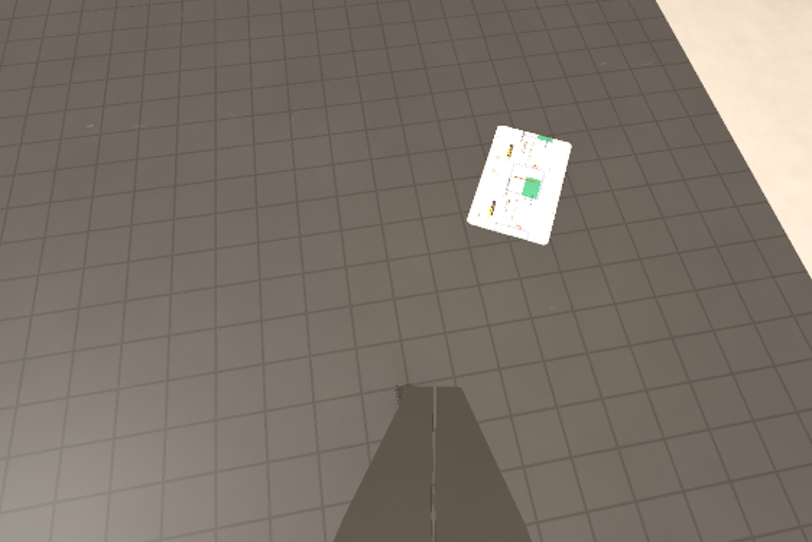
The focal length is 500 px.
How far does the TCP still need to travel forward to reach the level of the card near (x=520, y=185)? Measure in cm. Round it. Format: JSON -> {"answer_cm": 20}
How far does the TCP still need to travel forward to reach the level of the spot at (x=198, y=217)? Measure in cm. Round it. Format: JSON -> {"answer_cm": 18}
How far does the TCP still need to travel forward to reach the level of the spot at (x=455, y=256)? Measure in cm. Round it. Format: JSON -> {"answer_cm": 17}
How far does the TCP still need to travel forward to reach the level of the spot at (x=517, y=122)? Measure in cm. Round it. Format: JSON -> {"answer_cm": 24}
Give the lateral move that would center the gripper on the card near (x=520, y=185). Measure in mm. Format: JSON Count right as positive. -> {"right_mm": 57}
